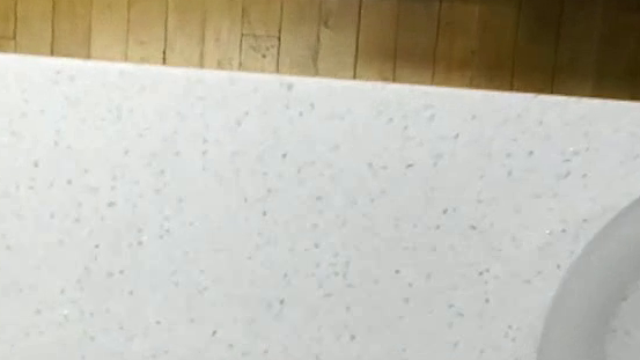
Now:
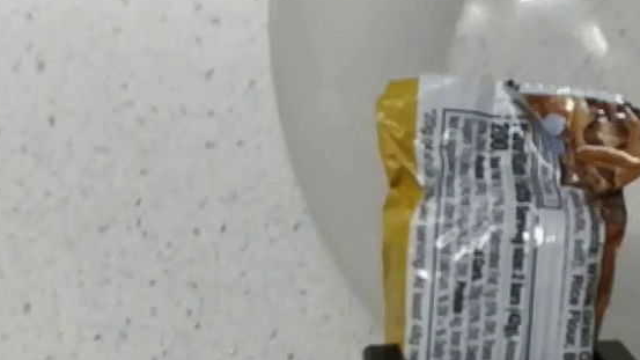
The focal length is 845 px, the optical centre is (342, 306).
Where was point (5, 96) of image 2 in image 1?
[329, 354]
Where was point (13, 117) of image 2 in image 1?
out of view
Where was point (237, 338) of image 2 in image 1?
out of view
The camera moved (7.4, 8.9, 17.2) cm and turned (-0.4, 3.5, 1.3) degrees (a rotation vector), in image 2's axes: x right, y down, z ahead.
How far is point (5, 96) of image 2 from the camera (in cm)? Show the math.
In image 1: (329, 354)
Lens distortion: small
With the camera's turn undone = (329, 354) rotated by (0.4, -3.5, -1.3) degrees = (278, 349)
Disparity in x = 278 - 5 = 273 px
Pixels from centre = 278 - 342 = -64 px
Depth = (focal length × move right - pixels from centre × move ahead) / disparity = (845 × 7.4 - (-64) × 17.2) / 273 = (6253 - (-1100.8)) / 273 = 7353.8 / 273 = 26.9 cm
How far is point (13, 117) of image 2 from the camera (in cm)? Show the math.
In image 1: out of view, so can't triangulate
Depth by eye ≈ 26.9 cm
